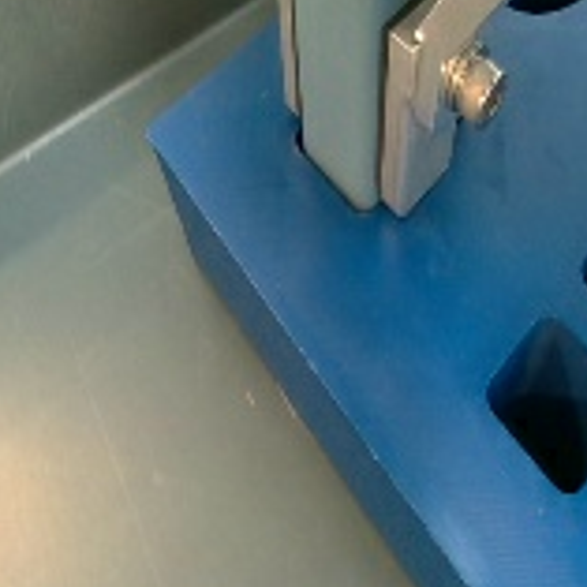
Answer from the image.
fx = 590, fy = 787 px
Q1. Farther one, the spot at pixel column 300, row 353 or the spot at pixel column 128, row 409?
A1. spot at pixel column 128, row 409

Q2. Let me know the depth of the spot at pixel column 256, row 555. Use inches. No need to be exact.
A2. 6

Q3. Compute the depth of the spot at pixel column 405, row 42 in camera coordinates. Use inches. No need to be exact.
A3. 4

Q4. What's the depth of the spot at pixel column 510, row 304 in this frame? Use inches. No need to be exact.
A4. 5

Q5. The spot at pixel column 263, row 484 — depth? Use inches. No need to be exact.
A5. 7

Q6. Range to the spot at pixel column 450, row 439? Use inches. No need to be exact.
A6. 5

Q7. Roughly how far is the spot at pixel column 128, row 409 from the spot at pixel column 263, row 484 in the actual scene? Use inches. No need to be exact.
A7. 2

